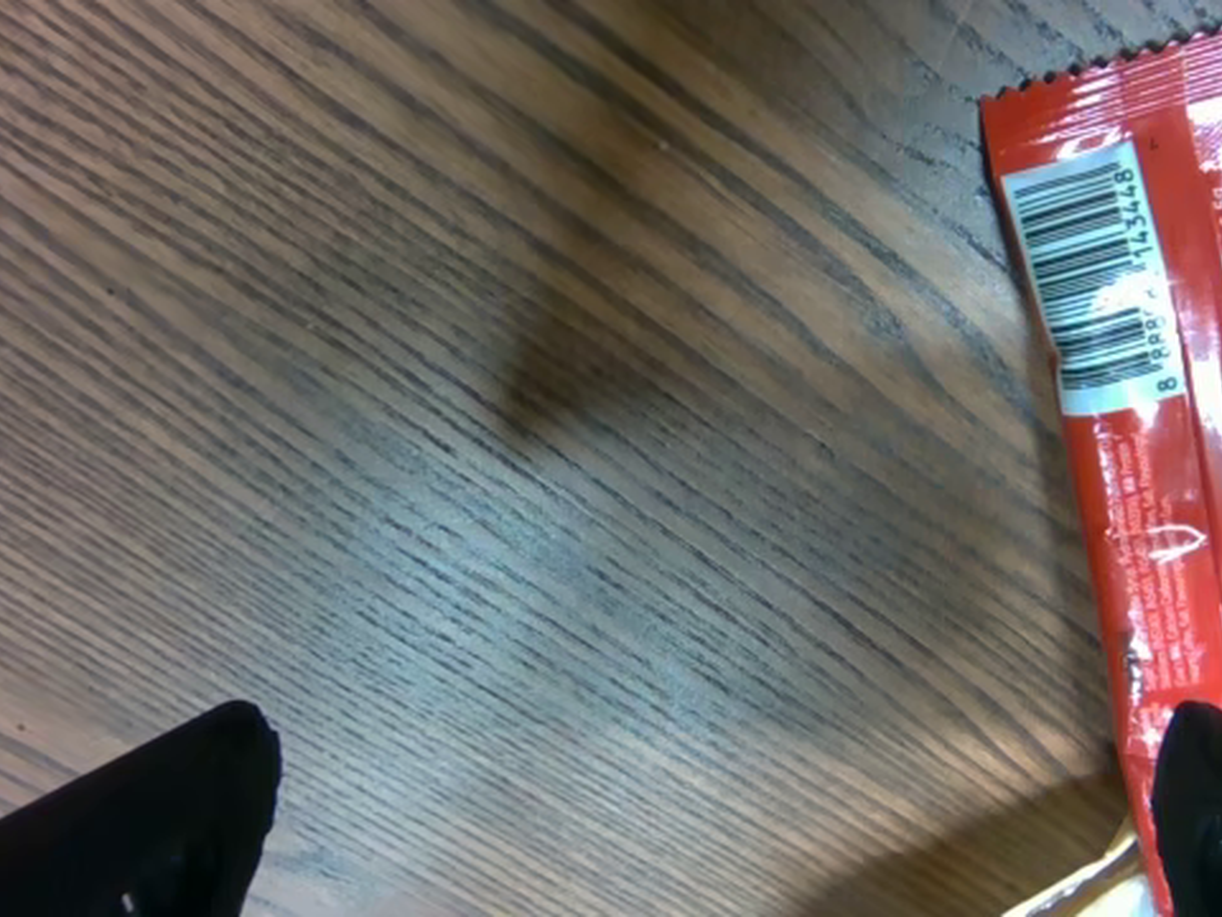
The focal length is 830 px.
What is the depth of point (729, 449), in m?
0.125
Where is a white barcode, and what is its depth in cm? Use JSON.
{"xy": [1098, 281], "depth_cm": 10.5}
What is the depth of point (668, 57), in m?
0.105
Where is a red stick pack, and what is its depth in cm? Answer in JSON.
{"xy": [1134, 143], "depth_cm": 10.0}
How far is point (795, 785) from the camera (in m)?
0.148
